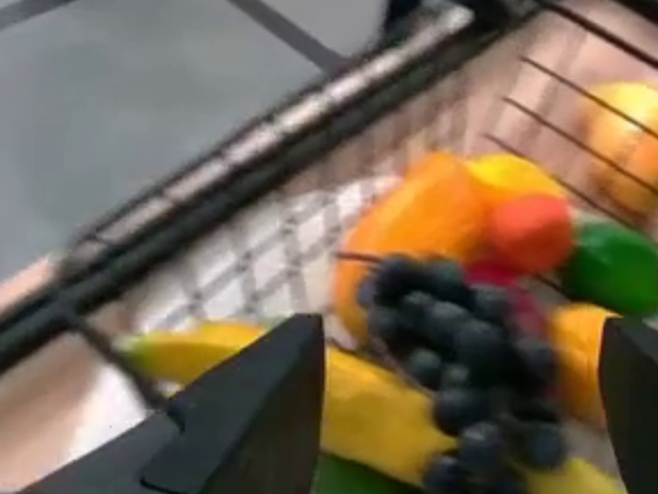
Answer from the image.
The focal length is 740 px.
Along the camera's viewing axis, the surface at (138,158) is 63 inches out.
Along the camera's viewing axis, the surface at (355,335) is 13 inches out.
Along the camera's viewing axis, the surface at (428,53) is 20 inches out.
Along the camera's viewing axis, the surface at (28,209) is 59 inches out.
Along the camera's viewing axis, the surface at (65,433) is 14 inches out.
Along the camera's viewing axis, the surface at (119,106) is 66 inches out.
